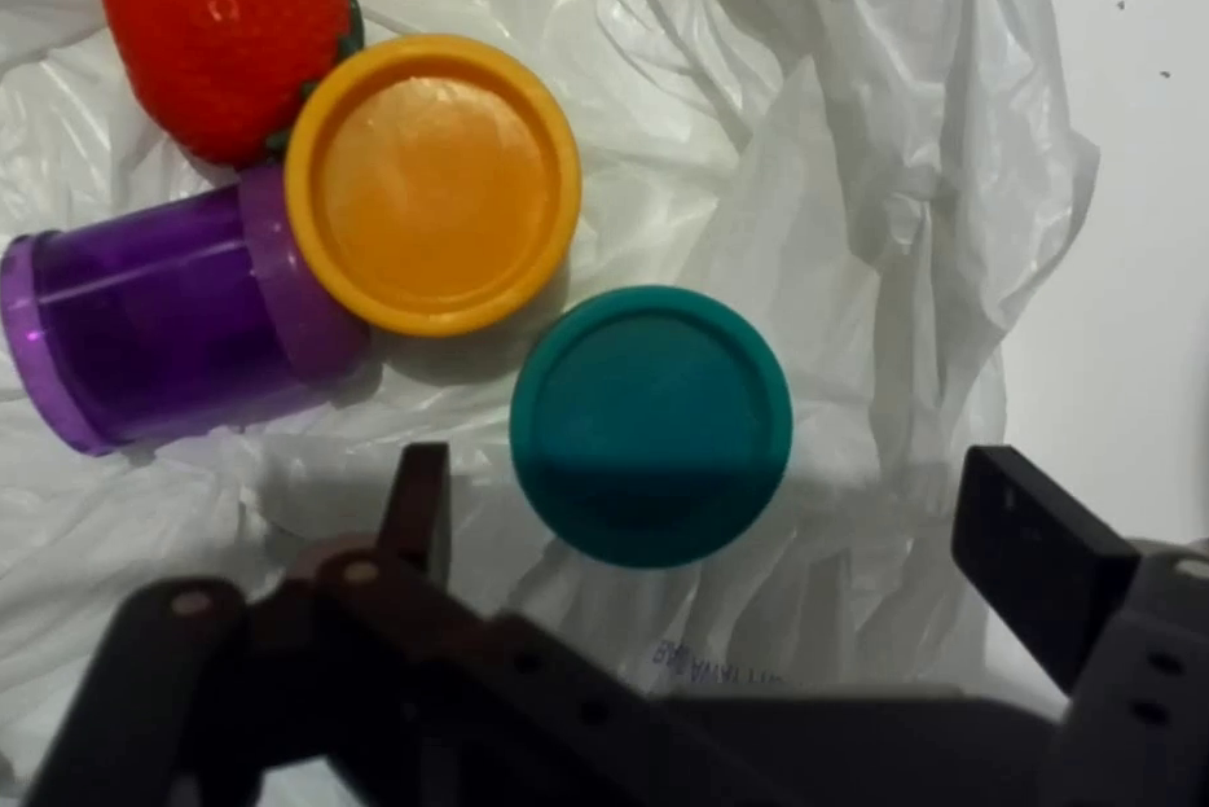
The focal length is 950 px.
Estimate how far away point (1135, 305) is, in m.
0.230
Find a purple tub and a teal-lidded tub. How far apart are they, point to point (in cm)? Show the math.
Purple tub: at (174, 307), depth ~ 17.8 cm
Teal-lidded tub: at (651, 426), depth ~ 17.4 cm
Offset across the image ~ 9.1 cm
Depth offset = 17.8 - 17.4 = 0.4 cm
Distance = sqrt(offset across the image**2 + depth offset**2) = sqrt(9.1**2 + 0.4**2) = 9.1 cm
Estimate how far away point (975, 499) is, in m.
0.153
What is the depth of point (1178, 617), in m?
0.104
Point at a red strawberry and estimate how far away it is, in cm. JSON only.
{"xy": [219, 36], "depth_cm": 17.2}
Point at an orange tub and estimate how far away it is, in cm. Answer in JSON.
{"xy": [434, 187], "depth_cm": 16.8}
